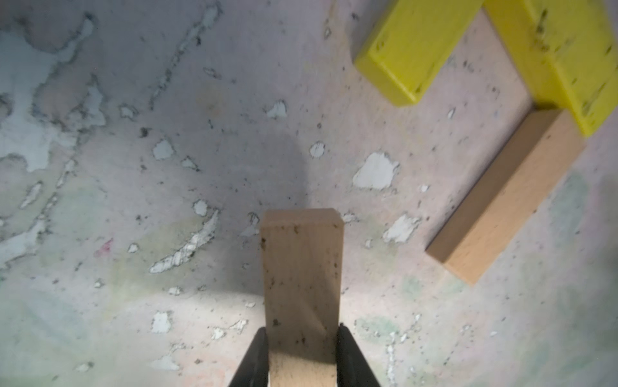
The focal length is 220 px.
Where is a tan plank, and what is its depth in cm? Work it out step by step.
Pixel: (301, 299)
Edges: (264, 297), (339, 297)
Size in the image = 339 - 264 = 75 px
Actual size: about 2.7 cm
Depth = focal length * actual size / size in the image = 220 * 2.7 / 75 = 7.9 cm
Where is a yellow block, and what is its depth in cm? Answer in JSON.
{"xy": [557, 35], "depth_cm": 9.0}
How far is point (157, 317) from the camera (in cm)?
10.2
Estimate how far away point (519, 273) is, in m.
0.150
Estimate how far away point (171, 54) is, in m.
0.076
